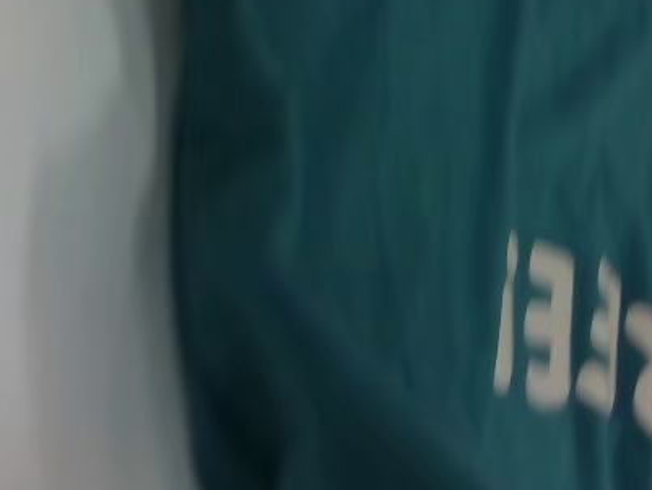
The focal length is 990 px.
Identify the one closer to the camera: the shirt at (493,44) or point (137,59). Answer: Closer: point (137,59)
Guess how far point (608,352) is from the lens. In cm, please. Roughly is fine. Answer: Roughly 37 centimeters from the viewpoint.
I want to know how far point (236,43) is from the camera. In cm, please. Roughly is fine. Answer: Its depth is about 22 centimeters.
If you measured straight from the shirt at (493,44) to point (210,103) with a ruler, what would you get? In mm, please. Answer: ~140 millimeters
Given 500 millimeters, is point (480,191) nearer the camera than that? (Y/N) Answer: Y
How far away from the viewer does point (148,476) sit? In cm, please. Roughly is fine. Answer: Depth: 22 centimeters.
